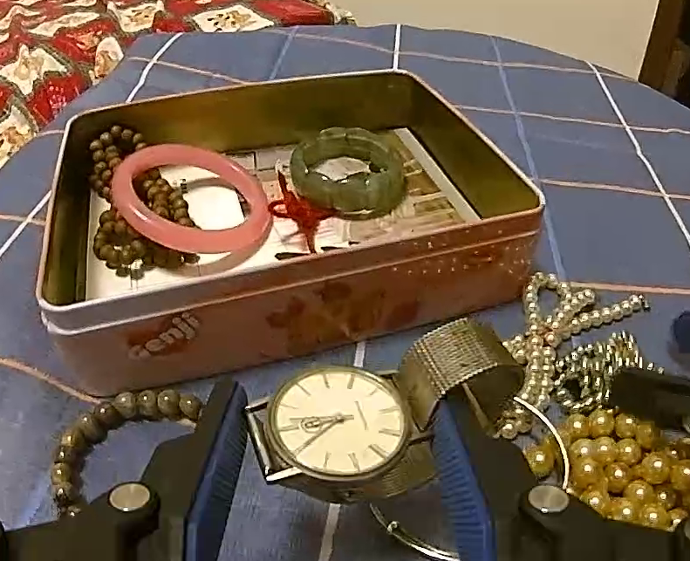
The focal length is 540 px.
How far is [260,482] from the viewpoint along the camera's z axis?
6.60 inches

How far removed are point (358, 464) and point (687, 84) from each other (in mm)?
2178

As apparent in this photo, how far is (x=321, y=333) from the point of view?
20.3 centimetres

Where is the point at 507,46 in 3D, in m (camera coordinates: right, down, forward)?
(0.156, -0.222, 0.462)

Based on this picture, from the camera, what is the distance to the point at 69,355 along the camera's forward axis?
0.558ft

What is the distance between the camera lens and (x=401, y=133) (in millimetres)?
327

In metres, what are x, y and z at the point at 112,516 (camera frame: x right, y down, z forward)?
(-0.035, 0.036, 0.070)

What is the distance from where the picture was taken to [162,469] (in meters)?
0.084

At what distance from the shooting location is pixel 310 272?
0.183 meters

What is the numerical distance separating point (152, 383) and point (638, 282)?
0.760ft

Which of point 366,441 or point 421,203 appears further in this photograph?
point 421,203

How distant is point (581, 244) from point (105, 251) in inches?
9.40

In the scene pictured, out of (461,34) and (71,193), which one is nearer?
(71,193)

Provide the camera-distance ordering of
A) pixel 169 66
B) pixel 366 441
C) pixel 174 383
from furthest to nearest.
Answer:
pixel 169 66
pixel 174 383
pixel 366 441

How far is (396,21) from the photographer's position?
55.96 inches

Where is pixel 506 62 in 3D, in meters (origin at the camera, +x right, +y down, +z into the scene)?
(0.145, -0.193, 0.436)

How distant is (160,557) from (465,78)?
416mm

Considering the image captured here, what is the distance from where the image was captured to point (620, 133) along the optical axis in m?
0.358

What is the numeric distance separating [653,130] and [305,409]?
38.3 centimetres

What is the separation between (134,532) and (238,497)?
0.323 feet

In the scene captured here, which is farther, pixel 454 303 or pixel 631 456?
pixel 454 303

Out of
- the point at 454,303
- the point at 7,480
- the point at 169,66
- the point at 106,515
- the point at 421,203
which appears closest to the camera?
the point at 106,515

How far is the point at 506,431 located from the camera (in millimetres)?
181
